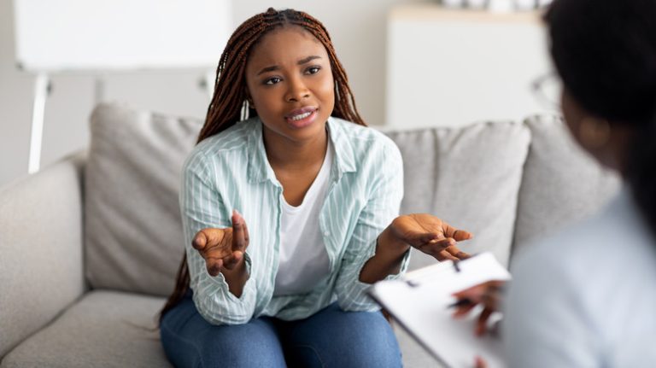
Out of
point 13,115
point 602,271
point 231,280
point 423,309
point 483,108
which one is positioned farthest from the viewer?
point 13,115

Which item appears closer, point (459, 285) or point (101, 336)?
point (459, 285)

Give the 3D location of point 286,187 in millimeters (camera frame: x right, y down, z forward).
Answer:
(-79, 7, 1646)

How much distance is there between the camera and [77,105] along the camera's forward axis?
3.69m

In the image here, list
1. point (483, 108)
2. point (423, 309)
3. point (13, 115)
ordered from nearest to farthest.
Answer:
point (423, 309) → point (483, 108) → point (13, 115)

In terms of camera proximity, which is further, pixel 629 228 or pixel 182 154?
pixel 182 154

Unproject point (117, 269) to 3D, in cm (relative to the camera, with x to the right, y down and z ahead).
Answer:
(-51, 21, 206)

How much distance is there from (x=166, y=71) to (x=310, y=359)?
228cm

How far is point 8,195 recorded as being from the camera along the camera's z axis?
1.87 m

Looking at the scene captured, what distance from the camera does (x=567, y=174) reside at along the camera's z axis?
1.91m

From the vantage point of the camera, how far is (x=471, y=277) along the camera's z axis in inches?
43.3

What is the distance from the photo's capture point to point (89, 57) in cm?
297

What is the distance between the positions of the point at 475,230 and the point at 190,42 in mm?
1470

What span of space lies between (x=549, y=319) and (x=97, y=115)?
60.9 inches

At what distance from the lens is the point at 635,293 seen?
77cm

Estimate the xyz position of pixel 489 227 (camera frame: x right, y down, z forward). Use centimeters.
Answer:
(36, 10, 193)

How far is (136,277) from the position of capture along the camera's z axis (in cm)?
205

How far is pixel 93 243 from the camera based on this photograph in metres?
2.07

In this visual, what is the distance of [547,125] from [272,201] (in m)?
0.72

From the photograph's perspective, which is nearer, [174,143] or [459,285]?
[459,285]

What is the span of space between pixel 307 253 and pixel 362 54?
6.52 ft

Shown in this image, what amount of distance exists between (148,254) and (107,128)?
0.32m

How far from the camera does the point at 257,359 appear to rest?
1490 mm
